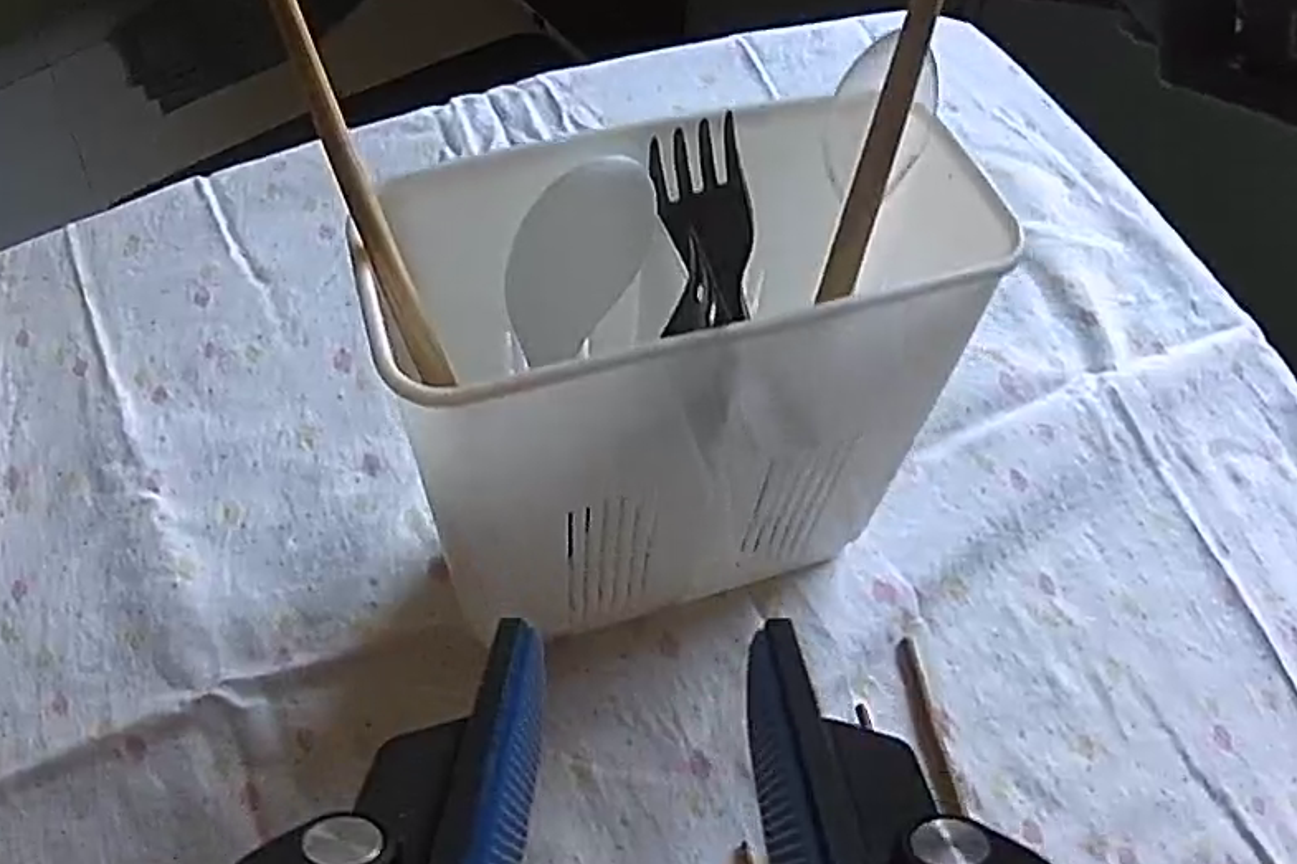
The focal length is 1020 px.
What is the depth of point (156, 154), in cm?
144.7
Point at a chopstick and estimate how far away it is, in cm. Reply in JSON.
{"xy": [397, 288], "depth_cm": 20.7}
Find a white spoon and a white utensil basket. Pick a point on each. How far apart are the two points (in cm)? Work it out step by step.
White spoon: at (580, 243), depth ≈ 24.0 cm
White utensil basket: at (645, 474), depth ≈ 23.9 cm
Gap across the image ≈ 5.7 cm
Depth gap = 24.0 − 23.9 = 0.1 cm
Total distance = √(gap across the image² + depth gap²) = √(5.7² + 0.1²) = 5.7 cm
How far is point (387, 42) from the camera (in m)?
1.60
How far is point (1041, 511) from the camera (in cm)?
35.8
